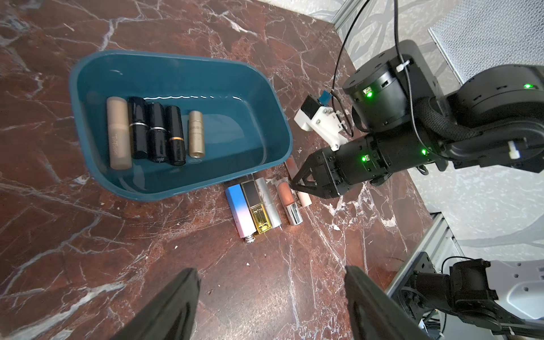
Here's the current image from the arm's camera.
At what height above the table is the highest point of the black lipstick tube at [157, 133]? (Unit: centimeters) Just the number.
2.3
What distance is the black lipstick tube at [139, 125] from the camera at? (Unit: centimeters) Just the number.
23.7
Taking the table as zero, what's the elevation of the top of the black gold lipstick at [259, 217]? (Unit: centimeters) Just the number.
2.2
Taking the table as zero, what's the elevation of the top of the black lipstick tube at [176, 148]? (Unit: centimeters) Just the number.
2.3
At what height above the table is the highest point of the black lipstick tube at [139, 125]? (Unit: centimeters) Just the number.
2.3
